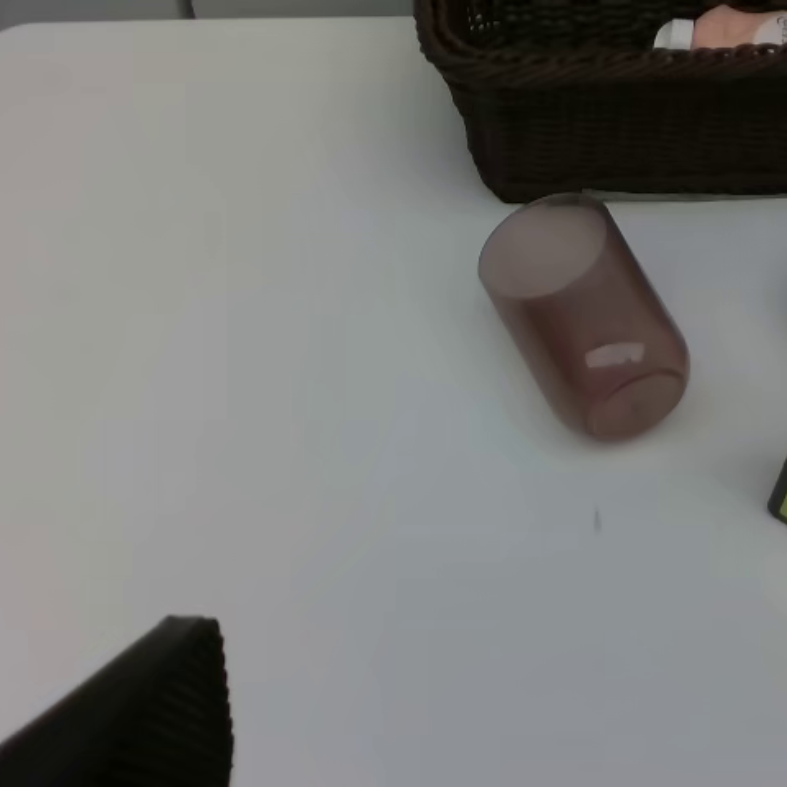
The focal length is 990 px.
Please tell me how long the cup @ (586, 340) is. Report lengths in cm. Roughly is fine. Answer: approx. 11 cm
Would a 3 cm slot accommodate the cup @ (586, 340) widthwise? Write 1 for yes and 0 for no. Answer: 0
